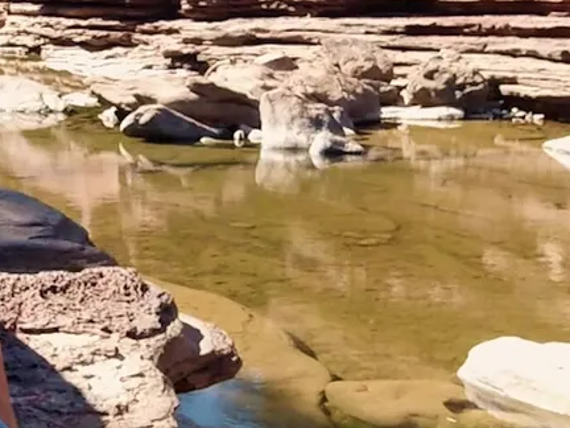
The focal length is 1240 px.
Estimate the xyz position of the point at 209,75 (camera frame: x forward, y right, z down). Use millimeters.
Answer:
(14134, -867, -1560)

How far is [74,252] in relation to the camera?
15.8 feet

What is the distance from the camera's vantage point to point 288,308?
7.08 m

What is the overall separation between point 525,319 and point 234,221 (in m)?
2.92

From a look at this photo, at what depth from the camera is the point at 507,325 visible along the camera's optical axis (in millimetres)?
6832

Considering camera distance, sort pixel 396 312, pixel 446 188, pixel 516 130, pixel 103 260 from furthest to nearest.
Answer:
pixel 516 130 → pixel 446 188 → pixel 396 312 → pixel 103 260

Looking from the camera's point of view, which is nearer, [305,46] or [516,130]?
[516,130]

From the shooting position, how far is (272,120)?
1267cm

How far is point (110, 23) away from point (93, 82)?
217 inches

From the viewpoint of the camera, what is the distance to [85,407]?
11.0ft

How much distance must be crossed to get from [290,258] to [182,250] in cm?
74

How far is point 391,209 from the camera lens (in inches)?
382

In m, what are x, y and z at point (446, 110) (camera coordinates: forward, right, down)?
(14.86, 1.87, -1.20)

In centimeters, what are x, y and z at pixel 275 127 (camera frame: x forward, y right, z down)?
(1262, -11, -87)

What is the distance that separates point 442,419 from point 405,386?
1.30 ft

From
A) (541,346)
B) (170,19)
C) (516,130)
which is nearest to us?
(541,346)

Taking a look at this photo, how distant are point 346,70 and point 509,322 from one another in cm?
903

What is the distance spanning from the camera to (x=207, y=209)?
9.71 m

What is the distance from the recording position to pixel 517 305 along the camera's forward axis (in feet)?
23.7

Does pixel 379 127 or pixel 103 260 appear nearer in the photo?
pixel 103 260

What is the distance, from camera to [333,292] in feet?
24.2

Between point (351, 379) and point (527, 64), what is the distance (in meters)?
10.1

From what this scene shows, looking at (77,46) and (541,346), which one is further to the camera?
(77,46)
